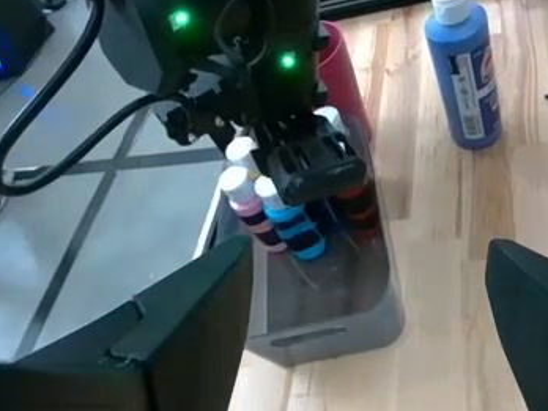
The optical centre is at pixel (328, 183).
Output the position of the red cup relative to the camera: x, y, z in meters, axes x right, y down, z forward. (0.008, -0.098, 0.456)
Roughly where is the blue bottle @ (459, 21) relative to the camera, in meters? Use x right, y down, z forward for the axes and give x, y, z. (0.102, -0.125, 0.394)
